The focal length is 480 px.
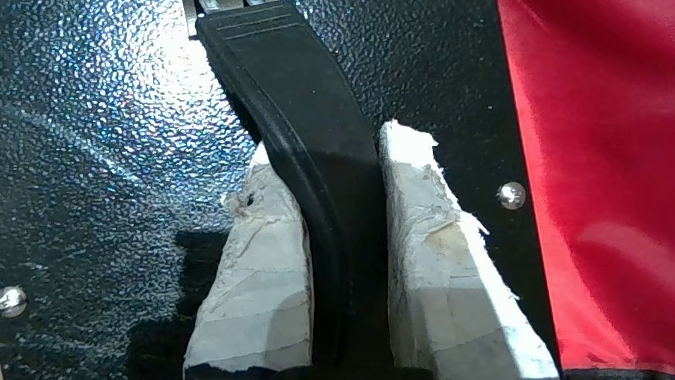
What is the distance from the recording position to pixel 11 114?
133 mm

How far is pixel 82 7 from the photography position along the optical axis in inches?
5.32

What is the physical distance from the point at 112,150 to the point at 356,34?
8.1 centimetres

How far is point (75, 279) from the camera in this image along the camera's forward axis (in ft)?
0.447

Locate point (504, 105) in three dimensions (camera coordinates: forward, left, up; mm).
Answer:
(157, -53, 27)

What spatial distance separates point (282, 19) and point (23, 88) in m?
0.080

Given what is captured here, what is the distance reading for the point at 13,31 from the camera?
0.434 ft

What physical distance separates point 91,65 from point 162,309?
0.075m

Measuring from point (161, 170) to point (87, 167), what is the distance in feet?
0.070

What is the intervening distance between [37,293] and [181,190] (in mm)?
51

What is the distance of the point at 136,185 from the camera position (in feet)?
0.455

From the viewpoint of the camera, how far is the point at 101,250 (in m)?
0.137

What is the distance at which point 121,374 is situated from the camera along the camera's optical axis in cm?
13.8

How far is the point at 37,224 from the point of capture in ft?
0.442

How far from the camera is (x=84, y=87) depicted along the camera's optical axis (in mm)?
136

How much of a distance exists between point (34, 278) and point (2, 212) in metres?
0.021

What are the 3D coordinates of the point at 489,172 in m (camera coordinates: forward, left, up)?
(0.156, -0.047, 0.006)

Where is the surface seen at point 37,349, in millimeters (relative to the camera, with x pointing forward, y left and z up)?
(135, 87, -46)
